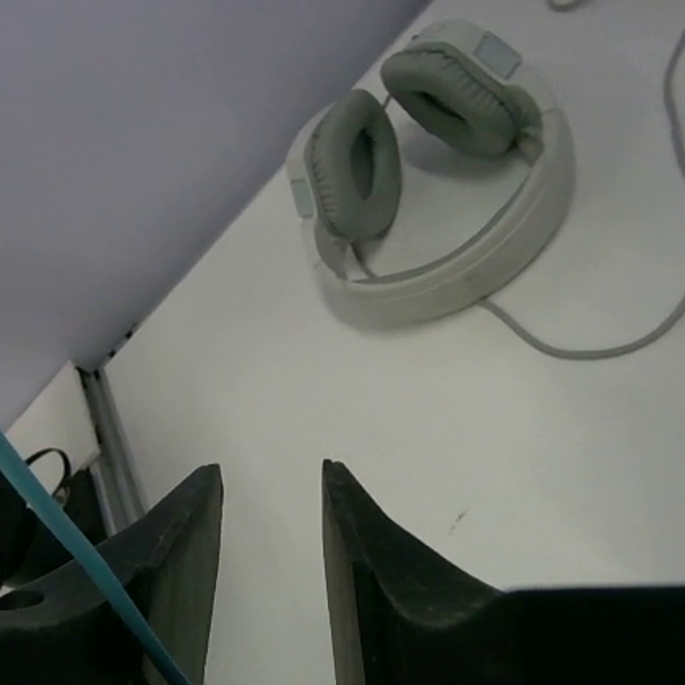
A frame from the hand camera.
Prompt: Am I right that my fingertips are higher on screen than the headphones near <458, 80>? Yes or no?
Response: No.

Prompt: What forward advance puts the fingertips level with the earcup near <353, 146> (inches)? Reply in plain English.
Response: The approach depth from the fingertips to the earcup near <353, 146> is about 13.9 inches.

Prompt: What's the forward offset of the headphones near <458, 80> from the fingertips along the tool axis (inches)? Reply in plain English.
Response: In the gripper's forward direction, the gap from the tips to the headphones measures 12.5 inches.

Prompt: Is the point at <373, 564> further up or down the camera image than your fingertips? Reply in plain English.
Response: In the camera image, the point at <373, 564> appears further down.

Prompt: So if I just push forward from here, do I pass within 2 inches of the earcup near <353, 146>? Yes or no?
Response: no

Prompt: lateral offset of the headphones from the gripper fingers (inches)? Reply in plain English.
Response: The left/right displacement of the headphones relative to the tool tip is 4.2 inches to the right.

